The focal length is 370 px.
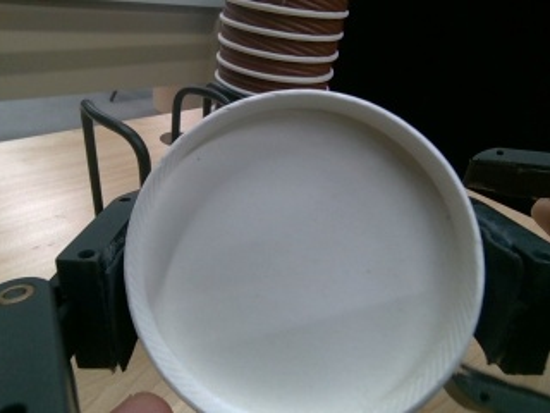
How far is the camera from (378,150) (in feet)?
0.276

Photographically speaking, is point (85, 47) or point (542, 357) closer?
point (542, 357)

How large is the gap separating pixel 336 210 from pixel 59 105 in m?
2.472

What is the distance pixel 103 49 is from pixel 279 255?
1679mm

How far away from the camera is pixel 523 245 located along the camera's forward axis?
76 mm

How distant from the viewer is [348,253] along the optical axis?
0.084 meters

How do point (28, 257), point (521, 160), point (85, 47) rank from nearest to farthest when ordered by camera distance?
point (521, 160), point (28, 257), point (85, 47)

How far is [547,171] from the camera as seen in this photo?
6.59 inches

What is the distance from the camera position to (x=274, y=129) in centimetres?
8.3

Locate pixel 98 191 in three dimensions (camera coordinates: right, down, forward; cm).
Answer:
(-12.4, -1.0, 25.6)

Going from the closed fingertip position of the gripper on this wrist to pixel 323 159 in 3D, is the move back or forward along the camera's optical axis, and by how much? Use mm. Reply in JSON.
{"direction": "back", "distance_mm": 29}

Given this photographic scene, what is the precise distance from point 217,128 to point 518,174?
155 millimetres

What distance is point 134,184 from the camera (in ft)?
1.245

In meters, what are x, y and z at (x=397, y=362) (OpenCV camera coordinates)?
(0.025, 0.032, 0.078)

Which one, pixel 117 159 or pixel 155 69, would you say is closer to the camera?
pixel 117 159

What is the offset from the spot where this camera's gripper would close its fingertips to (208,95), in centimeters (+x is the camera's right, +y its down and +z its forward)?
(-4.9, -8.5, 14.3)

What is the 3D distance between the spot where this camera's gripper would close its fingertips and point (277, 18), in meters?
0.171

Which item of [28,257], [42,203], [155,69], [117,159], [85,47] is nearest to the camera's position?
[28,257]

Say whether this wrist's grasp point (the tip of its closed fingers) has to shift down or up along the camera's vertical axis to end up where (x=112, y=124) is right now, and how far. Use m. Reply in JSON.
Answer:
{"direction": "up", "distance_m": 0.050}

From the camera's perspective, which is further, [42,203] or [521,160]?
[42,203]

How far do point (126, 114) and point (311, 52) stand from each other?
2.206 metres

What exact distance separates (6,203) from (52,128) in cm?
184.7

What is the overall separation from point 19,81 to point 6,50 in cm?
10.9

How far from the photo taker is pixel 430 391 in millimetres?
70

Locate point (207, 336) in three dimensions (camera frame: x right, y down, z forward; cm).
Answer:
(-1.5, 2.8, 8.0)

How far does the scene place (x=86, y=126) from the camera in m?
0.226

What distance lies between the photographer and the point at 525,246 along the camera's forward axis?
76mm
